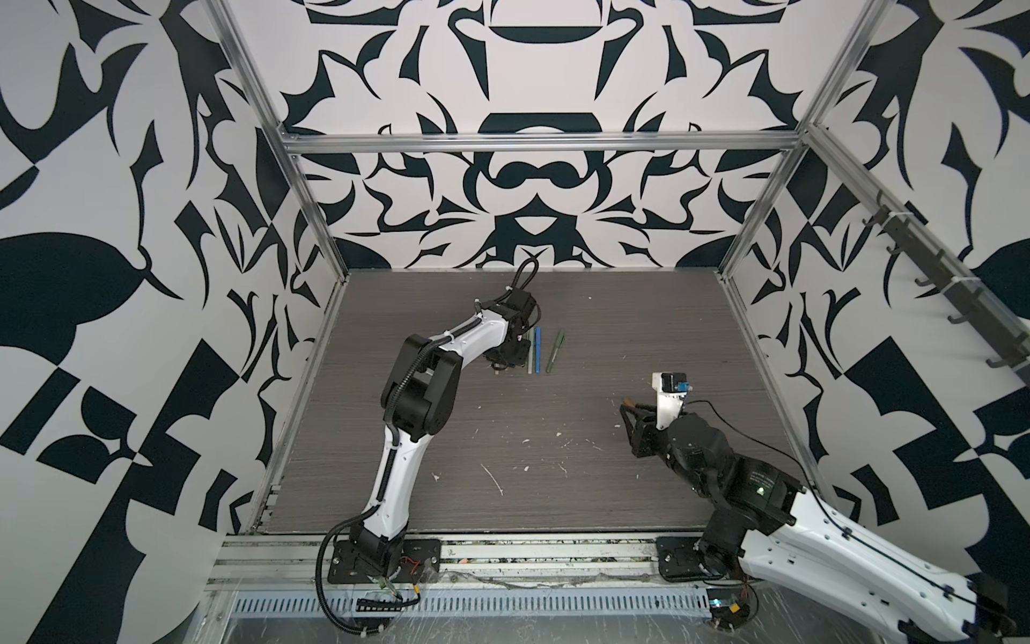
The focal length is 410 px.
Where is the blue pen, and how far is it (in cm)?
(537, 333), 109.0 cm
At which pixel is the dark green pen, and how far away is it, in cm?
(558, 343), 106.7 cm
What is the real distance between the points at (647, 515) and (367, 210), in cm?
101.4
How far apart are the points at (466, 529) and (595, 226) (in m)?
0.846
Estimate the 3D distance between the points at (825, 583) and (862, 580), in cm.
9.4
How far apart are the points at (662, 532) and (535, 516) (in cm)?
24.9
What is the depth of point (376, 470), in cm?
63.1
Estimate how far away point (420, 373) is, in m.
0.635
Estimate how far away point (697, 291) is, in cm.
123.6
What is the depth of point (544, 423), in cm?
93.3
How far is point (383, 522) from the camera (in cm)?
63.4
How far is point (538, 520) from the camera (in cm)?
80.1
